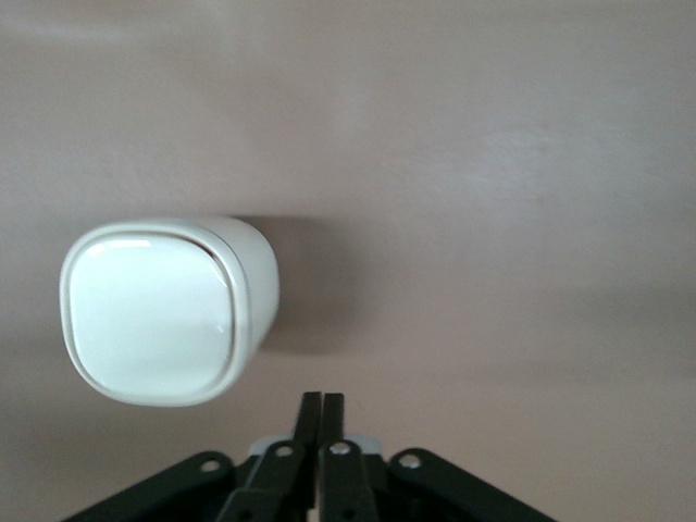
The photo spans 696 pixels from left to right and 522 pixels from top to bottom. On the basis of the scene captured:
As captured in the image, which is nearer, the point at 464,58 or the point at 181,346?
the point at 181,346

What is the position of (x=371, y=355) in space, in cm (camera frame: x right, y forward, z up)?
(1.9, 42.2, -9.4)

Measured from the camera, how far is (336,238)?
1.332 feet

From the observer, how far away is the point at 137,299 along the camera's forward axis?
281mm

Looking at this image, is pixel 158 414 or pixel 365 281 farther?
pixel 158 414

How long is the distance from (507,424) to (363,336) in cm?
17.3

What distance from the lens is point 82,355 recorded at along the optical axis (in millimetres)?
289

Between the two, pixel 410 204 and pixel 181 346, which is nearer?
pixel 181 346

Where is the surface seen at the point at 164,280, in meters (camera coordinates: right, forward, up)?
(-0.125, 0.278, -0.012)

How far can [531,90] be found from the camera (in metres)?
0.375

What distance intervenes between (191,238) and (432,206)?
0.722 ft

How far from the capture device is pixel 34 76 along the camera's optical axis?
1.310ft

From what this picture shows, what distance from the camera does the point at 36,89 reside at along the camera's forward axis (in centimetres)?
40.1

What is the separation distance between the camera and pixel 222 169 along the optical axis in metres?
0.402

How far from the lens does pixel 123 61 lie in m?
0.392

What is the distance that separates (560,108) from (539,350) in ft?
0.754

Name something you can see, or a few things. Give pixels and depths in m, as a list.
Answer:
- cream-white trash can (163, 312): 0.282 m

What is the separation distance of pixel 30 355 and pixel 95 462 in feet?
0.450
